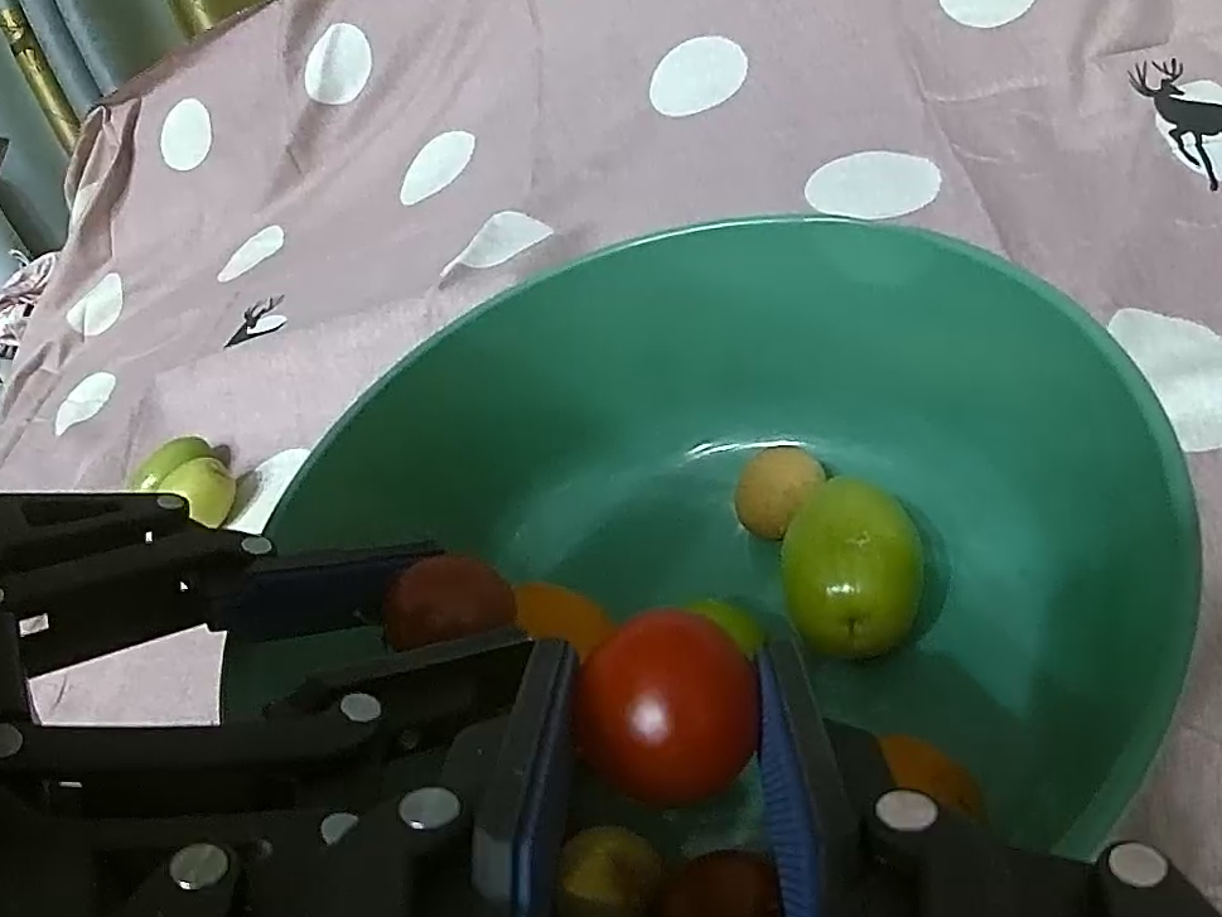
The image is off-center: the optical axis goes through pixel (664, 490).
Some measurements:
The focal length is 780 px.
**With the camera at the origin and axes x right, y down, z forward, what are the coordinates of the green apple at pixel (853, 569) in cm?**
(4.3, 2.4, 17.8)

